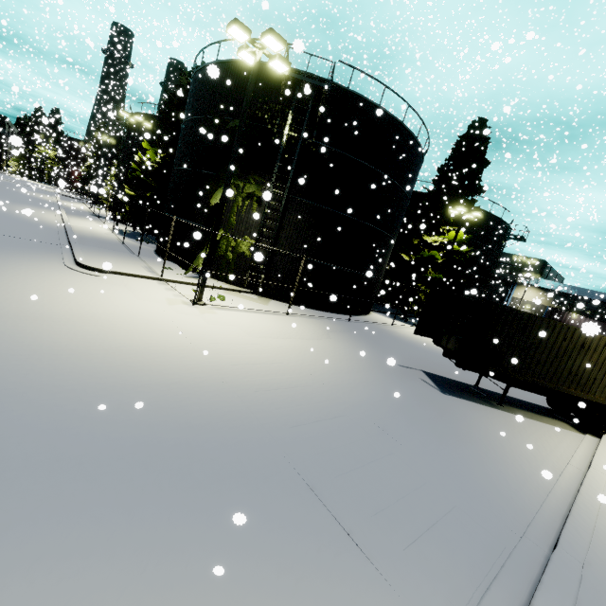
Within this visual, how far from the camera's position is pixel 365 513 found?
472 cm

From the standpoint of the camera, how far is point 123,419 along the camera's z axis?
5.12 meters

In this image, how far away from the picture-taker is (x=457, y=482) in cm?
621

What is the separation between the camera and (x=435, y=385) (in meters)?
11.9

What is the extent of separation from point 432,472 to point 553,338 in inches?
321

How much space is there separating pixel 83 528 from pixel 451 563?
4772 millimetres

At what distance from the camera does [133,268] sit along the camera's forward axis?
14.8 m

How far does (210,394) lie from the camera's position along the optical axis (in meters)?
6.66

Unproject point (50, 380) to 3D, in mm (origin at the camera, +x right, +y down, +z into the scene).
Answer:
(-4626, 1415, 5555)

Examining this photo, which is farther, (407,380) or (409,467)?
(407,380)

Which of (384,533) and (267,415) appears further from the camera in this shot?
(267,415)

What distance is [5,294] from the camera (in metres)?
8.46

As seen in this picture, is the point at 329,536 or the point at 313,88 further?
the point at 313,88

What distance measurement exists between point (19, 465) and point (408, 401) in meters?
9.02

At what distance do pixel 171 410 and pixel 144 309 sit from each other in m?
5.98

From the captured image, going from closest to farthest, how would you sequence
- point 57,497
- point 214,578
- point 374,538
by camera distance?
point 214,578, point 57,497, point 374,538

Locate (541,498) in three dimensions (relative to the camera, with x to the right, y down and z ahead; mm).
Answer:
(5145, 4225, 6547)

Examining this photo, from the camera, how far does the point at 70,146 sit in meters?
72.5

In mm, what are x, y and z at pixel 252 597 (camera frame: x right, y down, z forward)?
(-532, 3089, 3184)

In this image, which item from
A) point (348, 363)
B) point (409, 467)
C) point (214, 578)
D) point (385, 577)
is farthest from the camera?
point (348, 363)

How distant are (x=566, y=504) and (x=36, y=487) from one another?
9.51 meters

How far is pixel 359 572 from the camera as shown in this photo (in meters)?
3.78

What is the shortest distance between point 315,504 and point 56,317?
7.98 meters
